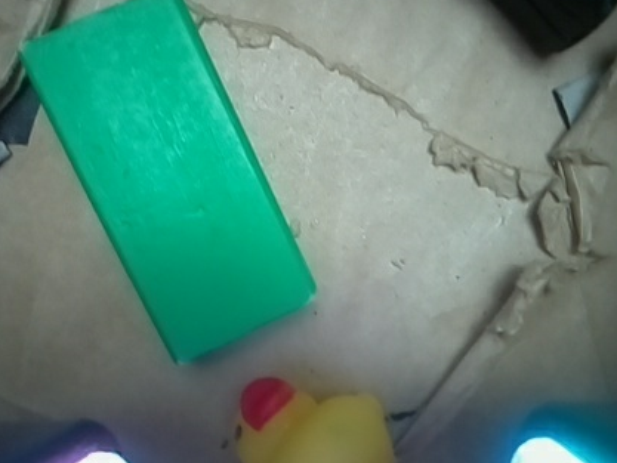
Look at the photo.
Q: From this photo, how wide is the green block? In centimeters, please. No need to be exact.
A: 3 centimetres.
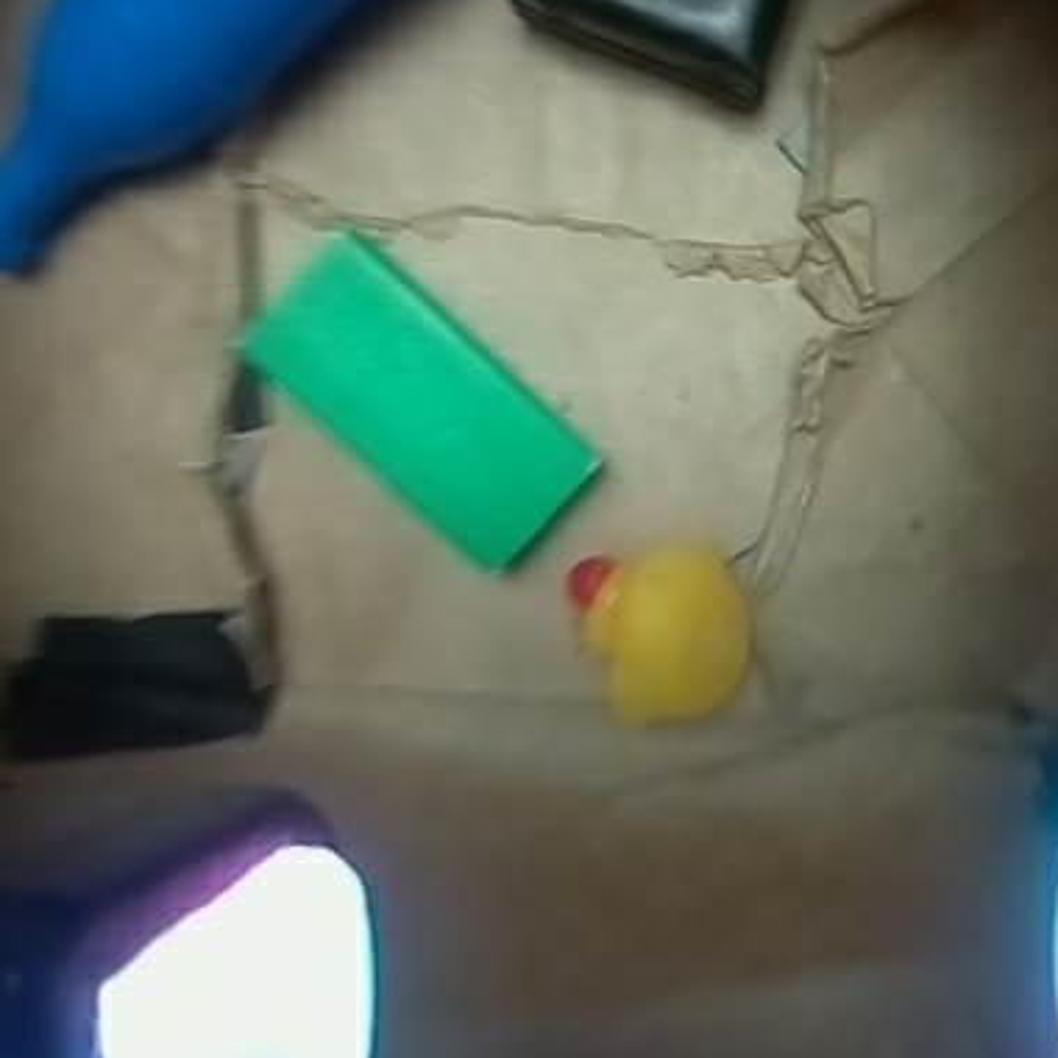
Q: From this photo, how wide is the yellow duck? In centimeters, please. No need to be exact.
A: 3 centimetres.
